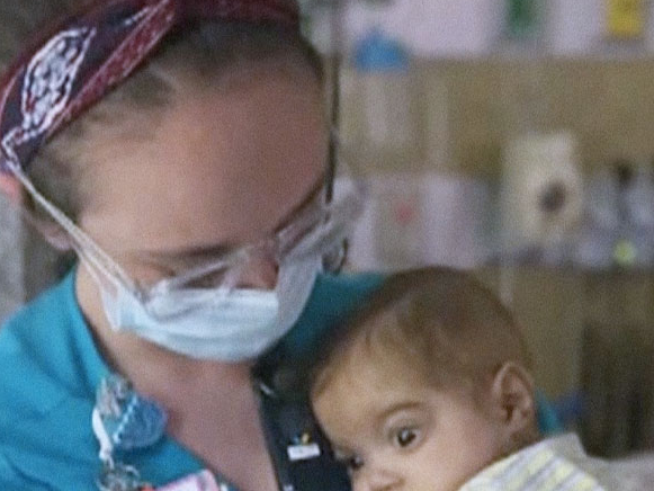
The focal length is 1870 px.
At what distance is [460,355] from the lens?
4.99 feet

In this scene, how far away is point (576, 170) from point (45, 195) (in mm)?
1842

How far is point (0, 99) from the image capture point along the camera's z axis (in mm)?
1366

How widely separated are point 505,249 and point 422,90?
0.30 metres

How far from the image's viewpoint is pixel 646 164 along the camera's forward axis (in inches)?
125

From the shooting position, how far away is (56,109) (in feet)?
4.31

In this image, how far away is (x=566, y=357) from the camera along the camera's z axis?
3169mm

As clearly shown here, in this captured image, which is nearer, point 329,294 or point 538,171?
point 329,294

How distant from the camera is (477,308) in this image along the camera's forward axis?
1565mm

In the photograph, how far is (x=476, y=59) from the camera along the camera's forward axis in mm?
3057

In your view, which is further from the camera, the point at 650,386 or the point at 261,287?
the point at 650,386

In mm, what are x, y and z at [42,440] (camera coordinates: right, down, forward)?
(-211, 145, 1377)

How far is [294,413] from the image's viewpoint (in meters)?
1.48

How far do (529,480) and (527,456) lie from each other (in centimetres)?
2

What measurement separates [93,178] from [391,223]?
1.70m

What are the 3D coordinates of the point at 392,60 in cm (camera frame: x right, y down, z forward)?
(10, -29, 294)

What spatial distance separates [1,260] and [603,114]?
1154mm

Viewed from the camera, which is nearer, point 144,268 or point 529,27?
point 144,268

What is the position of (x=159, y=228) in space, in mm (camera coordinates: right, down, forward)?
(-121, -13, 1339)

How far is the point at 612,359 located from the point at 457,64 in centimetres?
57

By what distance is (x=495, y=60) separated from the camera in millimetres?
3076
